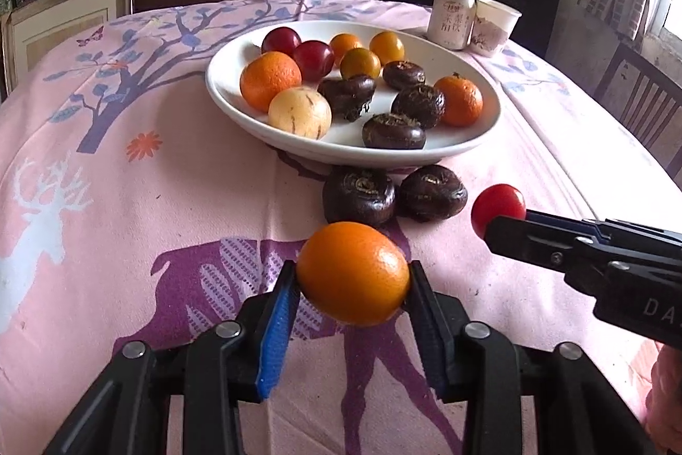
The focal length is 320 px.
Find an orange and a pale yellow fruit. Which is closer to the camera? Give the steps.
Orange: pixel (354, 275), depth ≈ 9.9 cm
Pale yellow fruit: pixel (301, 112), depth ≈ 19.1 cm
Depths: 9.9 < 19.1
Answer: orange
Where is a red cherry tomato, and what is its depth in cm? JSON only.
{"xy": [501, 199], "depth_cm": 14.2}
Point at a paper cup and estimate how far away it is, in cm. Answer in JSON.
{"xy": [495, 20], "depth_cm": 38.4}
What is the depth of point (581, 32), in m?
1.092
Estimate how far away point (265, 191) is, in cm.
19.2
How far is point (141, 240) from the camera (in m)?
0.153
